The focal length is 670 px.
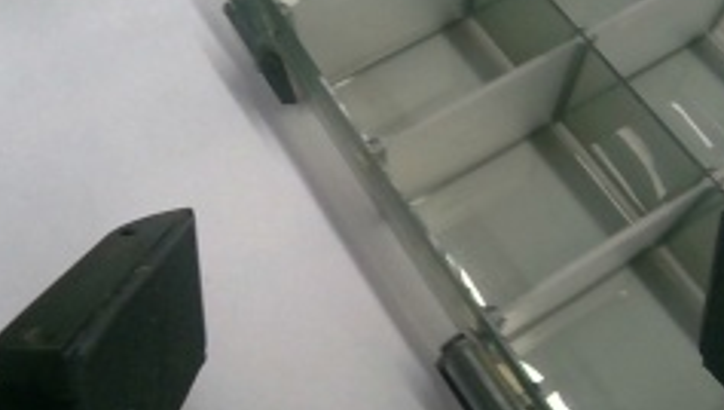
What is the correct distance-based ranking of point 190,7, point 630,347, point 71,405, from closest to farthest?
point 71,405 < point 630,347 < point 190,7

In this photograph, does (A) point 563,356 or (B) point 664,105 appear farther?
(B) point 664,105

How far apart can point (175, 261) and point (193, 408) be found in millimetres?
103

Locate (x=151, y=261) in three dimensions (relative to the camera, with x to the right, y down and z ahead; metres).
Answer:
(-0.025, 0.007, 0.081)

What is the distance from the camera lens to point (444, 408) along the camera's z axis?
173 millimetres

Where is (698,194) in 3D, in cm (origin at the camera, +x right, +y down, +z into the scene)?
(7.8, -0.2, 15.0)

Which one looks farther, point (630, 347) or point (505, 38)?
point (505, 38)

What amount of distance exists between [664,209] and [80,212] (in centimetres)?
16.3

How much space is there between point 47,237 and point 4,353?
14.9cm

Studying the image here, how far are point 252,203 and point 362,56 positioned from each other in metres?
0.06

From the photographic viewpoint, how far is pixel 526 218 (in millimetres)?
191

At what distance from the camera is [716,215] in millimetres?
155

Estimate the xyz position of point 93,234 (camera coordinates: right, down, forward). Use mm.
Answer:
(-79, 9, 200)

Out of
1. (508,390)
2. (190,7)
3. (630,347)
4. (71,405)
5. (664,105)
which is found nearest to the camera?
(71,405)

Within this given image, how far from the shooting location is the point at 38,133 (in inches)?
8.49

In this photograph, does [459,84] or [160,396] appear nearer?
[160,396]

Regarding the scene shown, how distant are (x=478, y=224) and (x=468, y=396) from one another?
57 mm

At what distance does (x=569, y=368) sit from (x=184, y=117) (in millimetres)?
138

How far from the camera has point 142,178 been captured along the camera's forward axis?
0.21 meters

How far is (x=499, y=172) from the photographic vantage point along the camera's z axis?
0.648 ft

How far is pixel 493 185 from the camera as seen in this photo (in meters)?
0.20

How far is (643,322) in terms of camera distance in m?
0.18

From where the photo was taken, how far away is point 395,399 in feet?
0.57
